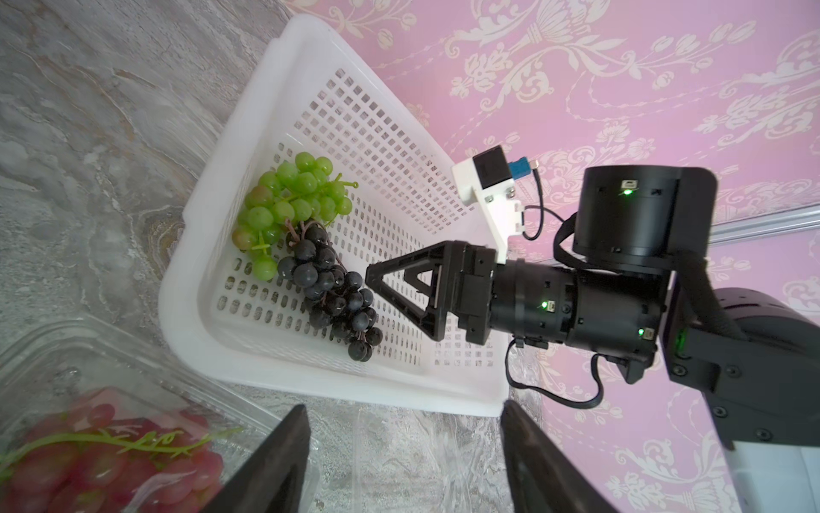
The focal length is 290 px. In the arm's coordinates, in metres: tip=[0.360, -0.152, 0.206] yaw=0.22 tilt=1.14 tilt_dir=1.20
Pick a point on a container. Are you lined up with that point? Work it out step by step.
Container: pixel (78, 362)
Going straight down, the gripper lands at: (203, 394)
Offset right in the image ≈ -0.068 m
Offset up in the image ≈ 0.019 m
Image right, in the arm's axes = (cos(yaw), sin(yaw)) = (cos(0.22), sin(0.22)) = (0.976, 0.218)
Image up, in the arm's axes = (-sin(yaw), cos(yaw)) = (-0.218, 0.976)
Move = offset right × image right + offset up × image up = -0.068 × (0.976, 0.218) + 0.019 × (-0.218, 0.976) = (-0.071, 0.004) m
New position = tip + move = (0.360, -0.152) + (-0.071, 0.004) = (0.289, -0.148) m
Length of the move = √((-0.071)² + 0.004²) = 0.071 m
Lined up (within 0.02 m)? 0.071 ≥ 0.02, so no
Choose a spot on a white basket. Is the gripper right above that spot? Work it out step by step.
White basket: pixel (317, 104)
Going straight down, the gripper lands at: (203, 394)
Offset right in the image ≈ 0.022 m
Offset up in the image ≈ 0.241 m
Image right, in the arm's axes = (cos(yaw), sin(yaw)) = (cos(0.22), sin(0.22)) = (0.976, 0.218)
Image up, in the arm's axes = (-sin(yaw), cos(yaw)) = (-0.218, 0.976)
Move = offset right × image right + offset up × image up = 0.022 × (0.976, 0.218) + 0.241 × (-0.218, 0.976) = (-0.031, 0.240) m
New position = tip + move = (0.360, -0.152) + (-0.031, 0.240) = (0.329, 0.088) m
Length of the move = √((-0.031)² + 0.240²) = 0.242 m
Lined up (within 0.02 m)? 0.242 ≥ 0.02, so no
